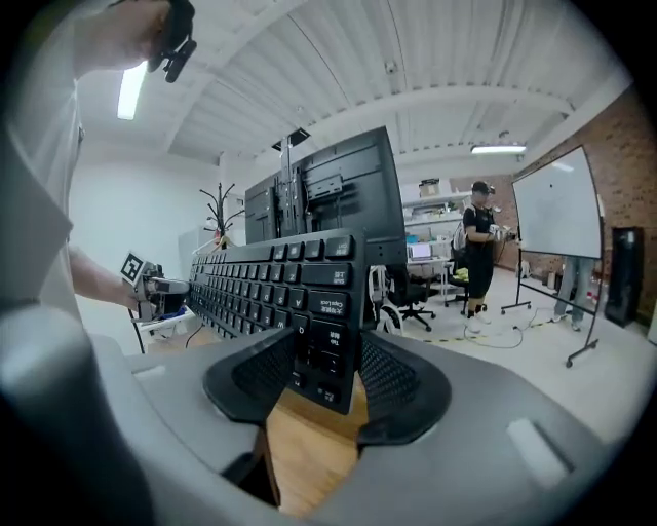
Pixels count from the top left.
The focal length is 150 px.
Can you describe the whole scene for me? A gripper with black fingertips is holding a black keyboard up on its side in a bright, white room. Behind it are monitors, office chairs and a whiteboard on a wheeled stand. A person in dark clothes and a cap stands in the background, and someone's arms are visible on the left.
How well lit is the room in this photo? The room is brightly lit, with glowing light fixtures on the ceiling.
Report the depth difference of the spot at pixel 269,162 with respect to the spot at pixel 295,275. Approx. 7.8 feet.
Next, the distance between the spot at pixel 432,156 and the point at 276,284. Approx. 11.9 feet.
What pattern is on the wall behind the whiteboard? A brick pattern
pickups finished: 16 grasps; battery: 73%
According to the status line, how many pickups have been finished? 16 grasps
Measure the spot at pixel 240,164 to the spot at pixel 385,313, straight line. Approx. 10.0 feet.
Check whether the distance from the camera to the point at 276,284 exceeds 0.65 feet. No.
